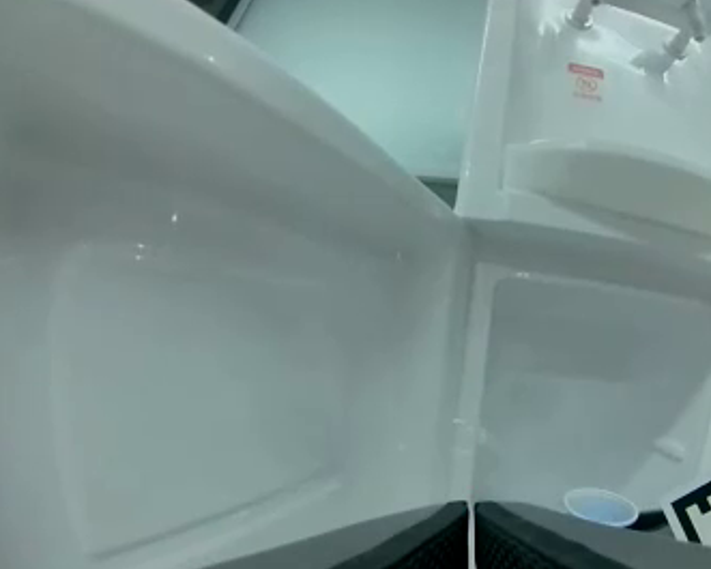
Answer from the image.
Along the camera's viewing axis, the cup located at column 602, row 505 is 19.4 centimetres out.
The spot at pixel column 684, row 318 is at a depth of 17.8 centimetres.
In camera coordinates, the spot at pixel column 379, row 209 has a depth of 16.2 centimetres.
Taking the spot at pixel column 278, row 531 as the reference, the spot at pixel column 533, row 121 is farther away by 9.6 centimetres.
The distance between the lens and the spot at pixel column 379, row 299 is 19.1 centimetres.
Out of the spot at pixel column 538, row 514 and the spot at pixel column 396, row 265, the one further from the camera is the spot at pixel column 396, row 265.
